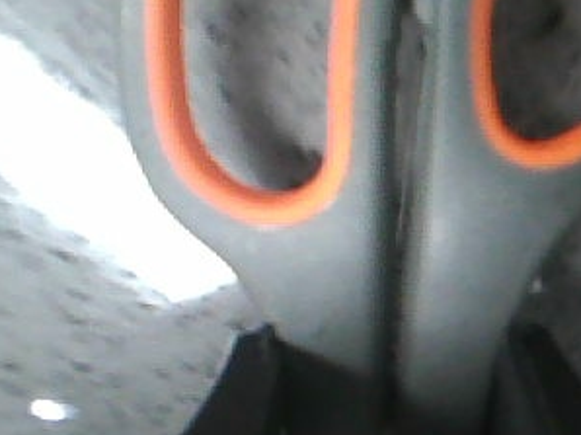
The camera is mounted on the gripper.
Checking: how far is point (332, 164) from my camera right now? I'd estimate 108 mm.
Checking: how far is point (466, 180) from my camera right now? I'd estimate 105 mm.
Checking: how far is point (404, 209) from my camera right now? I'd estimate 114 mm.
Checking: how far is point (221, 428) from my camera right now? I'd estimate 93 mm.
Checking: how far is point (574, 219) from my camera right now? I'd estimate 108 mm.
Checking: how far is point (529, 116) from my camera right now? I'd estimate 133 mm.
